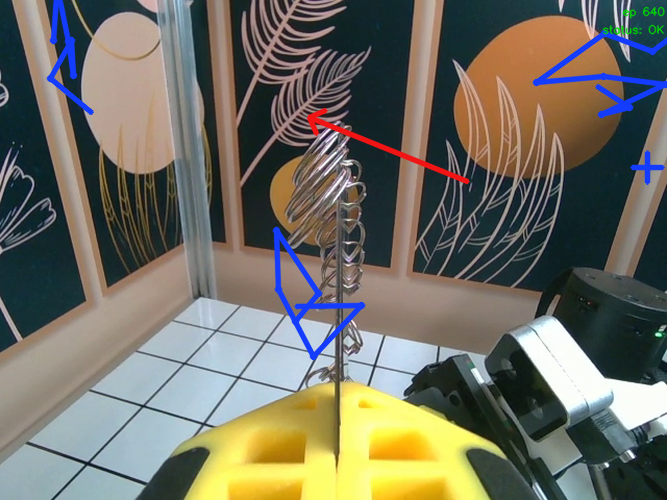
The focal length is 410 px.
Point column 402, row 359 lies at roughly 71 cm from the camera.
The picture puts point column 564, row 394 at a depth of 16 cm.
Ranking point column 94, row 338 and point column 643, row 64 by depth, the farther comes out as point column 94, row 338.
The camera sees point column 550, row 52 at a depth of 58 cm.
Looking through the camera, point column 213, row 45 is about 72 cm away.
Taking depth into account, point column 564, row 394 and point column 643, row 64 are 61 cm apart.
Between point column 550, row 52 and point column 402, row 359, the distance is 52 cm.
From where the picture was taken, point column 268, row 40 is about 69 cm away.
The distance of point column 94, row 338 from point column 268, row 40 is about 57 cm.
